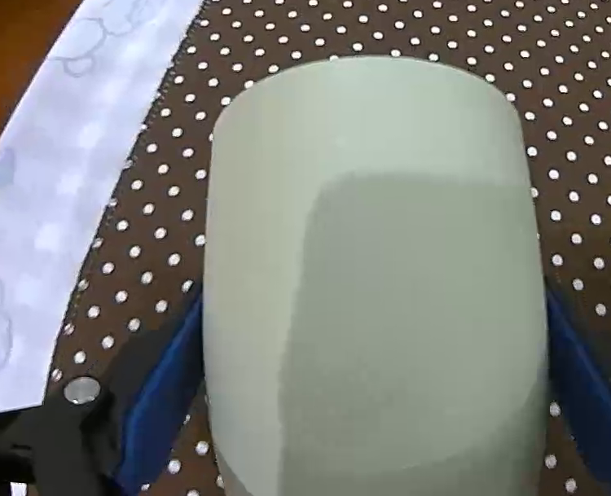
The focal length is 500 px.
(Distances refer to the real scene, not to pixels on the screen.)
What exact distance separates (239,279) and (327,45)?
0.474ft

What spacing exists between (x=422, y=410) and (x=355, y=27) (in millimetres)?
175

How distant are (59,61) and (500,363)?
23.0 cm

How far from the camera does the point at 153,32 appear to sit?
0.21 meters

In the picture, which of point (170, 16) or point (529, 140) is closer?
point (529, 140)

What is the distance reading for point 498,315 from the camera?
82mm

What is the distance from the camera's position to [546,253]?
157mm

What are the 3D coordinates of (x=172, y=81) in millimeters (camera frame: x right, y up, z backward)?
(-58, 69, -201)

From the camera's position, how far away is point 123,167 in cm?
18.7

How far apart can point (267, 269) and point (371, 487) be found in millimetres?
40

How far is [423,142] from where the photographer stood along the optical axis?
3.28 inches

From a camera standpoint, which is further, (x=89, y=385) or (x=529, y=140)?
(x=529, y=140)

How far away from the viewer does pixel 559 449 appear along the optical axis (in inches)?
5.23

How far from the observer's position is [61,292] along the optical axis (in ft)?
0.56

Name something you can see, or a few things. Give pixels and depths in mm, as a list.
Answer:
- pale green cup (375, 339): 78 mm

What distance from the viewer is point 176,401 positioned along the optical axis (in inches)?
3.61

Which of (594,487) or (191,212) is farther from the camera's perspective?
(191,212)

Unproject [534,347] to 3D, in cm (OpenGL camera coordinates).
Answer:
(4.2, -2.0, -8.5)
